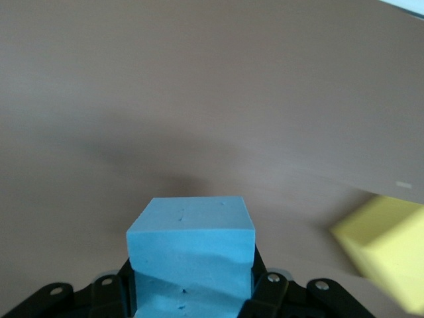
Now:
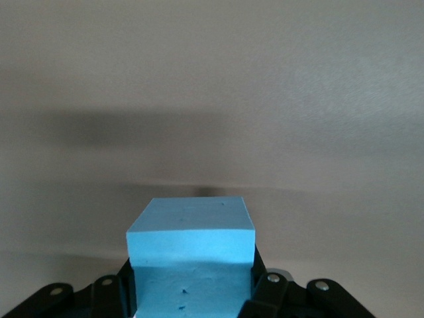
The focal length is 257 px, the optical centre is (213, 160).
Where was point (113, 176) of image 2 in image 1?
out of view
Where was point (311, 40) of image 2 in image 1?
[12, 150]
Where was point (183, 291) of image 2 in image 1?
moved
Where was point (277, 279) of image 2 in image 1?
on the gripper
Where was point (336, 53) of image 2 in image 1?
[27, 164]
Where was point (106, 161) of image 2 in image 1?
out of view
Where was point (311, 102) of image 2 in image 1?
[2, 193]
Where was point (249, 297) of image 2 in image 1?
moved
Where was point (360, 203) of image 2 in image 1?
[18, 281]
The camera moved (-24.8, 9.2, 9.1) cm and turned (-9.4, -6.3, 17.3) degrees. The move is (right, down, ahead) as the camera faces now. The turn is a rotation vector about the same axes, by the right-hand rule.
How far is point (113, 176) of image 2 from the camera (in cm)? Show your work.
Same point in image 1: out of view, so can't triangulate
Estimated depth: about 22.3 cm
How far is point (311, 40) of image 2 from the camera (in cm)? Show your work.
Same point in image 1: (12, 150)
Lens distortion: small
With the camera's turn undone = (12, 150) rotated by (9.4, 6.3, -17.3) degrees = (53, 163)
Parallax in x = 53 - 311 = -258 px
Pixels from centre = 53 - 213 = -160 px
Depth = (focal length * move right - pixels from centre * move ahead) / parallax = (257 * (-24.8) - (-160) * 9.1) / (-258) = (-6373.6 - (-1456)) / (-258) = -4917.6 / (-258) = 19.1 cm
